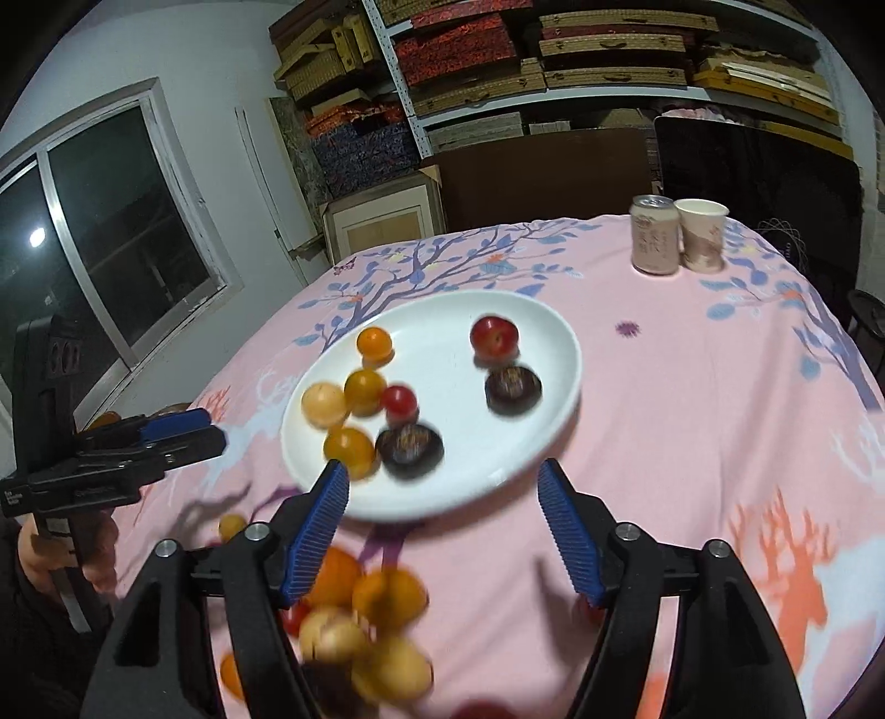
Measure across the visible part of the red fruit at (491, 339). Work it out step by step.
True size: about 4.0 cm
Edge pixels: (470, 339), (518, 339)
Apparent size = 518 - 470 = 48 px
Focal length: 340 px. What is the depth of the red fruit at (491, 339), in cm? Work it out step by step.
Depth = focal length * true size / apparent size = 340 * 4.0 / 48 = 28.3 cm
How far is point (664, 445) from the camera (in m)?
0.191
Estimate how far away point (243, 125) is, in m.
1.028
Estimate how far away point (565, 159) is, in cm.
100.1
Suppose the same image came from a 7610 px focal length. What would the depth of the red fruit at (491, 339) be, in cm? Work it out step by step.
Depth = focal length * true size / apparent size = 7610 * 4.0 / 48 = 634.2 cm
